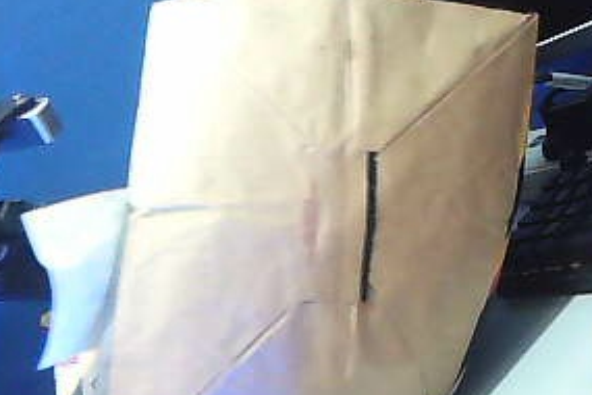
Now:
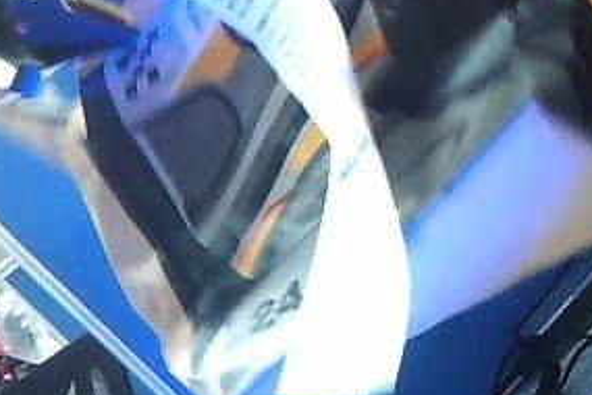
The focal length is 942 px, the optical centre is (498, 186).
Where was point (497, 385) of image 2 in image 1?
hidden
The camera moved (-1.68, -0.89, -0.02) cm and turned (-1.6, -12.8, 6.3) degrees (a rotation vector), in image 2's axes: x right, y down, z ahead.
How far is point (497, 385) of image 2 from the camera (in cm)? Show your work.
Same point in image 1: hidden, so can't triangulate
Depth by eye ≈ 80.2 cm
